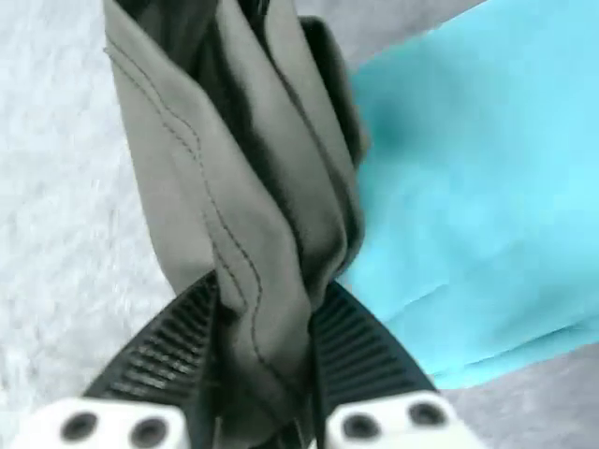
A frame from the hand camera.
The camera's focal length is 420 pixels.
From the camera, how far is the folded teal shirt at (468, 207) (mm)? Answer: around 178 mm
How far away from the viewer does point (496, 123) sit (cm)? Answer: around 17.0 cm
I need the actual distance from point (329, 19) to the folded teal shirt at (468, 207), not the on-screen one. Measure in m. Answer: around 0.125 m
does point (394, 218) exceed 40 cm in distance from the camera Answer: no
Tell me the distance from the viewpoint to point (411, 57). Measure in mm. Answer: around 175 mm
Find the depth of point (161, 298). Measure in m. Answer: around 0.273 m
